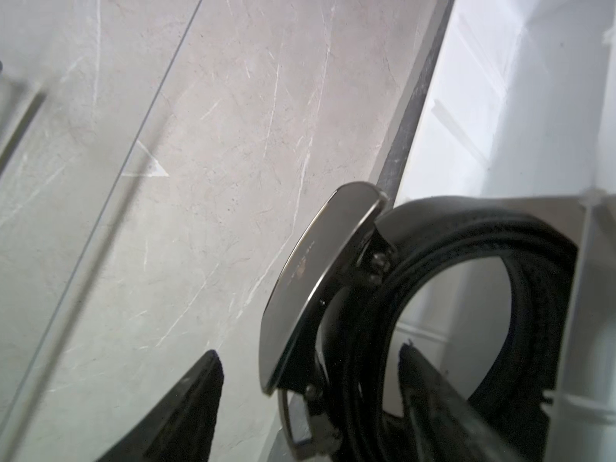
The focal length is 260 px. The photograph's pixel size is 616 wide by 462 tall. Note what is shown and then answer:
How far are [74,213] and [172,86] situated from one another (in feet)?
0.422

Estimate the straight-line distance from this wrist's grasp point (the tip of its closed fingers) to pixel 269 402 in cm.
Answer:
25.0

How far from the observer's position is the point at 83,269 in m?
0.218

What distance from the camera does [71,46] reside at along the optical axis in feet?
0.638

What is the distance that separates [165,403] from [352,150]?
0.985ft

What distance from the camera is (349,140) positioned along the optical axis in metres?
0.319

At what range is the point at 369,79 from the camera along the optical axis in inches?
12.77

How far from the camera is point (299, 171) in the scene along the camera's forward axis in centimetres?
29.3

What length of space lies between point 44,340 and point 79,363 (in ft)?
0.103

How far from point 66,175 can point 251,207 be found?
0.150 metres

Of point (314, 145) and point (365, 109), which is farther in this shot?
point (365, 109)

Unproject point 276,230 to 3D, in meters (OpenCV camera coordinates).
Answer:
(-0.035, -0.001, 0.287)

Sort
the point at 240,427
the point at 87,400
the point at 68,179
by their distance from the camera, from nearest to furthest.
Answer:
the point at 68,179 < the point at 87,400 < the point at 240,427

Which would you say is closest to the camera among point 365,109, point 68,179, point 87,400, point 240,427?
point 68,179

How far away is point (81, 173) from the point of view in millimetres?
209

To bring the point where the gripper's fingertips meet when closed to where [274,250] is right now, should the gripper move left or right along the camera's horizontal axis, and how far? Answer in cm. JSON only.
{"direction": "left", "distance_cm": 3.8}

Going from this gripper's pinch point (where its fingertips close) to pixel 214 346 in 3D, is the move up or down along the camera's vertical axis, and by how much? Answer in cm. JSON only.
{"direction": "down", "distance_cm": 6.3}

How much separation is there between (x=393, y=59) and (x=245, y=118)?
0.721 feet

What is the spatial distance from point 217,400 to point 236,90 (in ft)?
0.823

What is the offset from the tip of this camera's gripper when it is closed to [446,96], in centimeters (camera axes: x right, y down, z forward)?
(9.6, -13.6, 8.2)

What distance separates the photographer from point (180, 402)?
0.238 ft

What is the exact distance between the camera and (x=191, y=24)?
0.753 feet

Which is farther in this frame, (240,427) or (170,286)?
(240,427)

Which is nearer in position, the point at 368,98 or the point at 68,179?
the point at 68,179

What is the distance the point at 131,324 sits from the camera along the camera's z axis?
0.237 meters

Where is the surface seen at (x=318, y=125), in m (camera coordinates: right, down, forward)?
(0.013, -0.116, 0.300)

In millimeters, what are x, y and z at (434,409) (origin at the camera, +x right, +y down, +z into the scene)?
(33, 44, 69)
